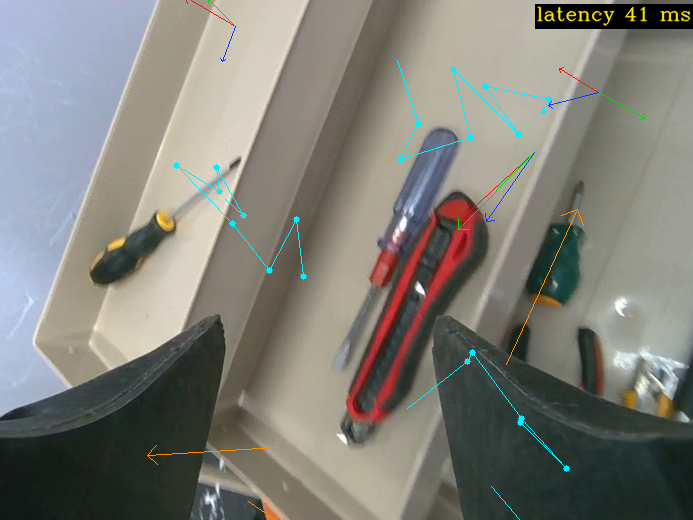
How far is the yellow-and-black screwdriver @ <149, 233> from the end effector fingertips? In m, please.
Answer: About 0.230 meters.
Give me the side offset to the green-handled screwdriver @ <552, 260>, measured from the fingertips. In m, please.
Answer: 0.161 meters to the right.
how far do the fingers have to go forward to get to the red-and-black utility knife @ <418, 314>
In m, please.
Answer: About 0.068 meters.
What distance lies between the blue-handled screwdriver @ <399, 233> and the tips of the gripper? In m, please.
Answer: About 0.148 meters.
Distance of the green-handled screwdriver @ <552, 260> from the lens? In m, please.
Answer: About 0.335 meters.
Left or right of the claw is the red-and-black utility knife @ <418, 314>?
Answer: Right.
